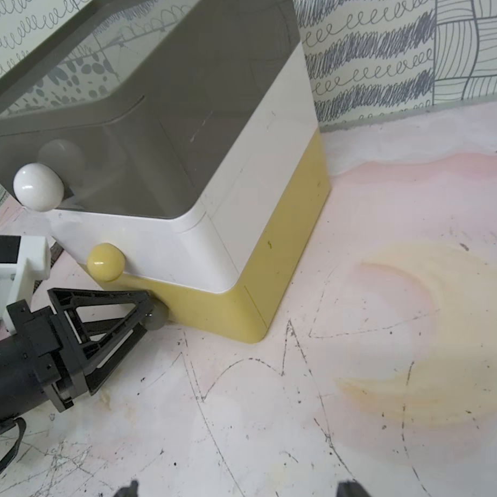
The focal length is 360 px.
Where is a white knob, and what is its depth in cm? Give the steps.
Pixel: (36, 181)
Endpoints: (21, 204), (54, 171)
Span in pixels = √((54 - 21)² + (204 - 171)²) = 47 px
Actual span ≈ 2.8 cm
Depth = focal length × actual span / span in pixels = 360 × 2.8 / 47 = 21.4 cm
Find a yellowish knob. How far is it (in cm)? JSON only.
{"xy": [105, 262], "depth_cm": 27.8}
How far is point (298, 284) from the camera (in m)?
0.343
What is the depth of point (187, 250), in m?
0.235
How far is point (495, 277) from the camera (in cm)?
27.6
